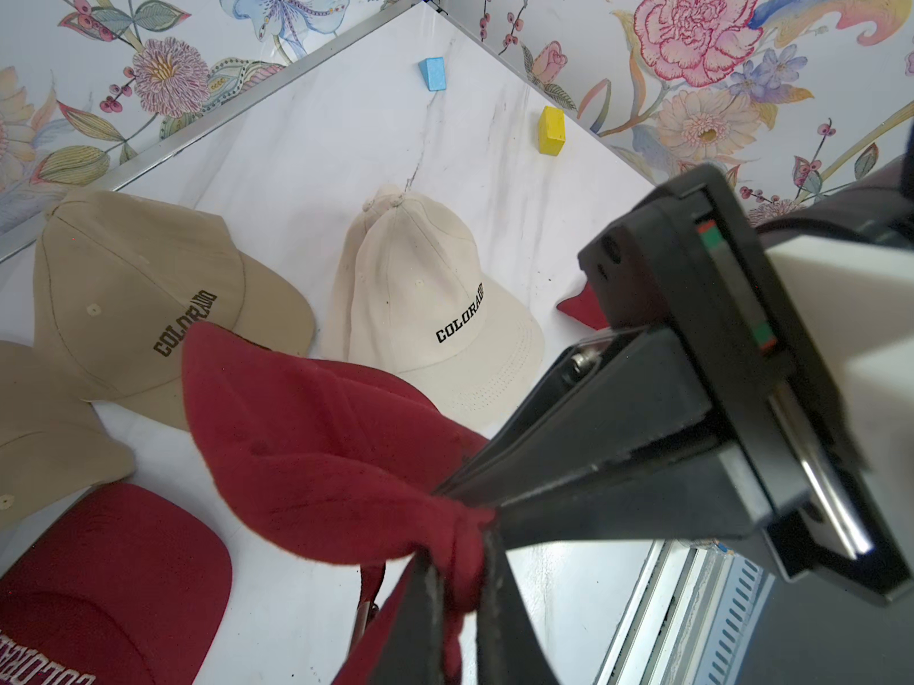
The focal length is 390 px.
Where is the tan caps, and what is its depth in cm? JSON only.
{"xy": [140, 297], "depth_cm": 31.6}
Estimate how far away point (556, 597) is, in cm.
39.2
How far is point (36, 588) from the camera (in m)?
0.287
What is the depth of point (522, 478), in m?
0.094
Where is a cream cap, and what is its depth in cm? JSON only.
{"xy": [426, 297], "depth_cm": 36.7}
